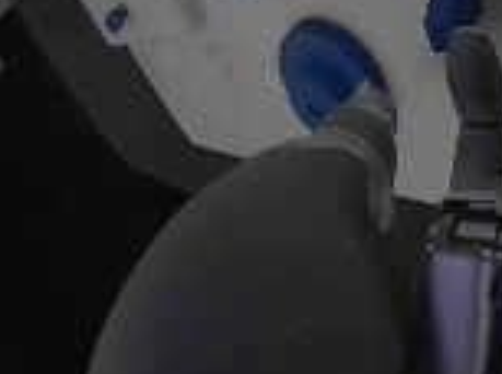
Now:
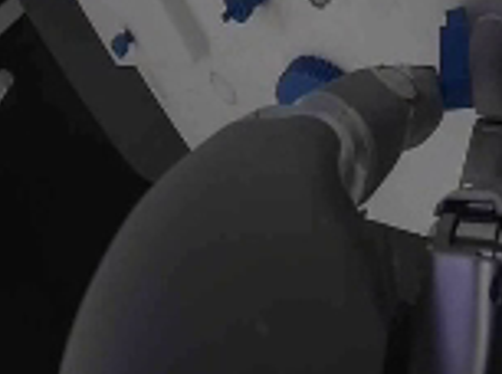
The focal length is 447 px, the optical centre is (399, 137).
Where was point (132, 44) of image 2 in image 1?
[126, 19]
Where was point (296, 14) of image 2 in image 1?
out of view
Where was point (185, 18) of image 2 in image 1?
out of view
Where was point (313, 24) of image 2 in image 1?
out of view
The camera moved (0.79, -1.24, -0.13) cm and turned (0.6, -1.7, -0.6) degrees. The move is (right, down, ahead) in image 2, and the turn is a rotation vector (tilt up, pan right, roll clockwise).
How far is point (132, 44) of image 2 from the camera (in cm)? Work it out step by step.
Same point in image 1: (126, 19)
Lens distortion: too large to triangulate
Depth: about 27.6 cm
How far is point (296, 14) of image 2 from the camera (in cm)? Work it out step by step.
Same point in image 1: out of view, so can't triangulate
Depth: about 19.1 cm
